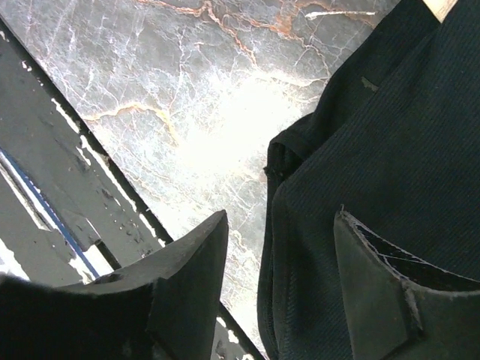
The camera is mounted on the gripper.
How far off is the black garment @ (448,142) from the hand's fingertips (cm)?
about 8 centimeters

